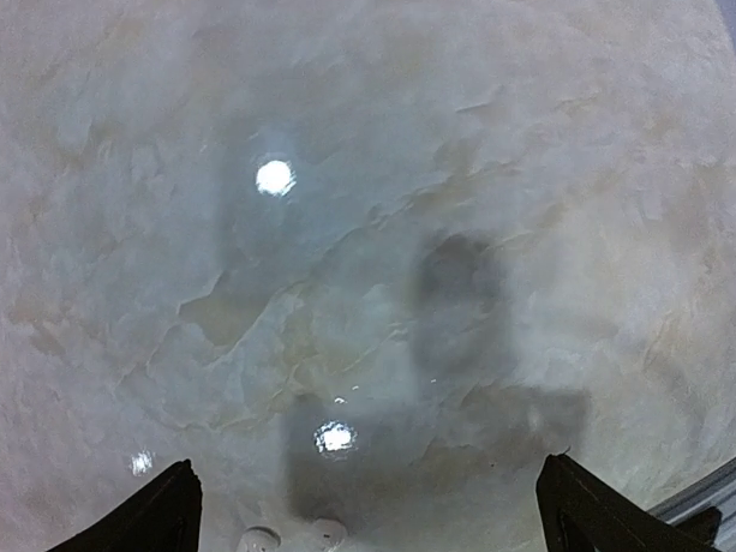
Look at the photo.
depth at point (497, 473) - 18.5 centimetres.
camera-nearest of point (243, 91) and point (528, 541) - Point (243, 91).
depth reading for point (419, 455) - 18.2 centimetres.
